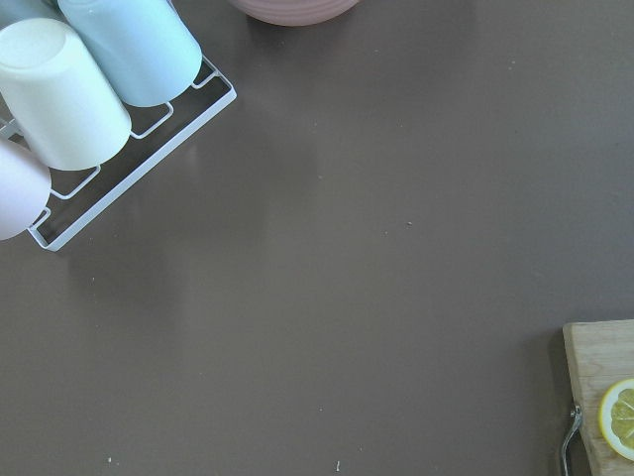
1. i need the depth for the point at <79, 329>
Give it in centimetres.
Around 40.0 cm.
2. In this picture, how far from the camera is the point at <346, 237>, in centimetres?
Around 40.1 cm.
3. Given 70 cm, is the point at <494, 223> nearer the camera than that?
Yes.
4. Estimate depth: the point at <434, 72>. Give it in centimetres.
Around 42.9 cm.
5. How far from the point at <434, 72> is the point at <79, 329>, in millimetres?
Around 394 mm.
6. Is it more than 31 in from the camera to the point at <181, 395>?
No.
